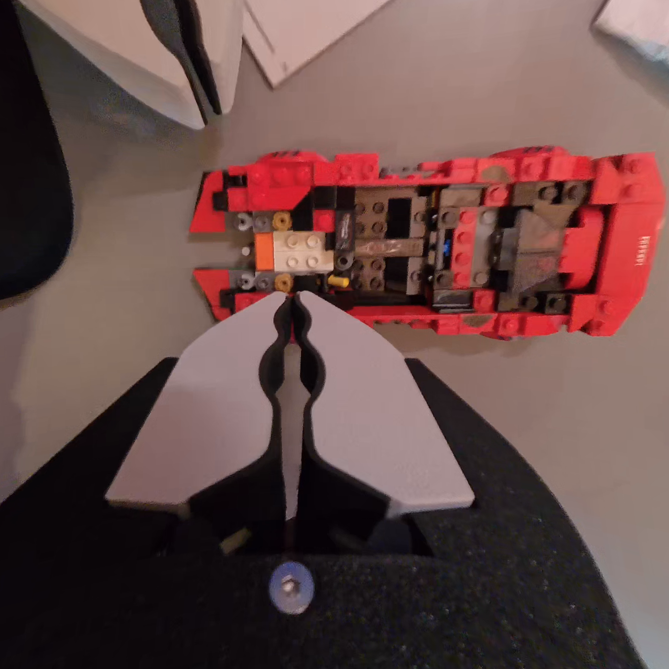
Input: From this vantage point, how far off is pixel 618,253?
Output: 146 millimeters
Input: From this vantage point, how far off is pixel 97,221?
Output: 157 millimeters
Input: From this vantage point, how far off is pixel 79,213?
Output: 155 millimeters
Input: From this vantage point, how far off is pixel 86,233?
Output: 158 millimeters
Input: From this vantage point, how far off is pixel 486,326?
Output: 158 millimeters
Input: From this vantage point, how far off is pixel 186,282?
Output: 168 millimeters
